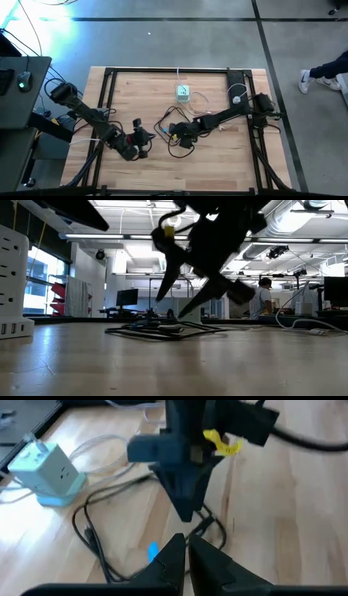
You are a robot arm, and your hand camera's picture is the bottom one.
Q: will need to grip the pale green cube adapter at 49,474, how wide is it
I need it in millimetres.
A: Approximately 115 mm.
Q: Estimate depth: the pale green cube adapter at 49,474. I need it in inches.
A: Approximately 12.7 in.
